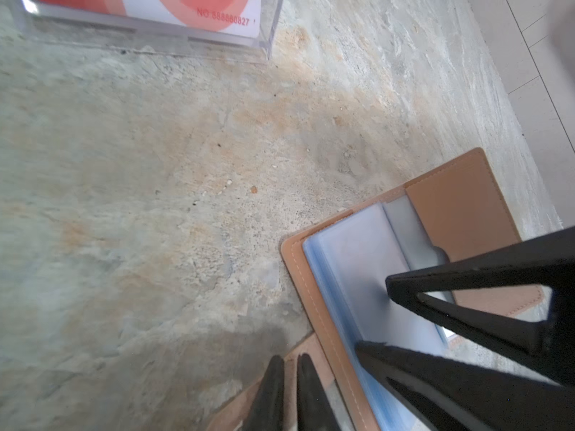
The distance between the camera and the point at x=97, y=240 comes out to 7.7 cm.
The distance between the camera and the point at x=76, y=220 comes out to 7.6 cm.
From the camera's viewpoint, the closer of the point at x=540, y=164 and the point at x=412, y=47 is the point at x=412, y=47.
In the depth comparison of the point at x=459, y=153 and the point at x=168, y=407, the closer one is the point at x=168, y=407.
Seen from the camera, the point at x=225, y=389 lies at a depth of 8.0 cm.
